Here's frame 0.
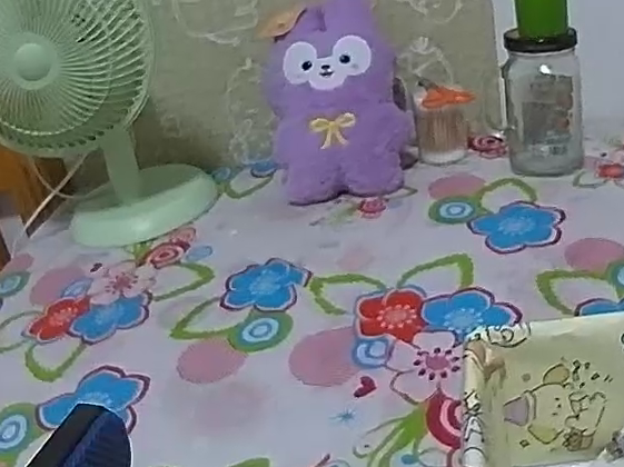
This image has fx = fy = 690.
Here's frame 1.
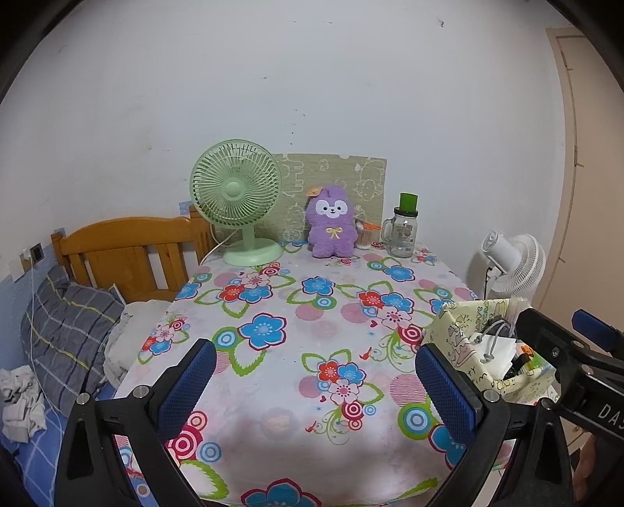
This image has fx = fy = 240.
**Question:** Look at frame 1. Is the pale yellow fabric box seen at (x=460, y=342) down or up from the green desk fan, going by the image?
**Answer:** down

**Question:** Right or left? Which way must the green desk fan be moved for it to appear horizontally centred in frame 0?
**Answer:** right

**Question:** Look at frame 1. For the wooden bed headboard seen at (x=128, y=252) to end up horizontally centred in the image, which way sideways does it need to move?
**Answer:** right

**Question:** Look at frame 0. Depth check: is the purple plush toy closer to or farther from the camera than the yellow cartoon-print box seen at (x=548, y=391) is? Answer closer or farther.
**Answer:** farther

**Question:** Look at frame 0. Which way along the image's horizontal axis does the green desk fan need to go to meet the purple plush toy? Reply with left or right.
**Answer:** right

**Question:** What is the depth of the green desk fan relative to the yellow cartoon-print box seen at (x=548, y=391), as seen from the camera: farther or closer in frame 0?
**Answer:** farther

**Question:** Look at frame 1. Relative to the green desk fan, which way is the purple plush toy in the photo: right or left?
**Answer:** right

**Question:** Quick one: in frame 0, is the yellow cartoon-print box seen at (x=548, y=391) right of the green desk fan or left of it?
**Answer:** right

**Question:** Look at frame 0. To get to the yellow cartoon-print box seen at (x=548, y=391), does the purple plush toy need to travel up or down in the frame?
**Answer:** down

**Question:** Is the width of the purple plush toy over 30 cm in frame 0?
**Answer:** no

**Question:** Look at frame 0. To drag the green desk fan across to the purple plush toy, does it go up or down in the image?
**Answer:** down

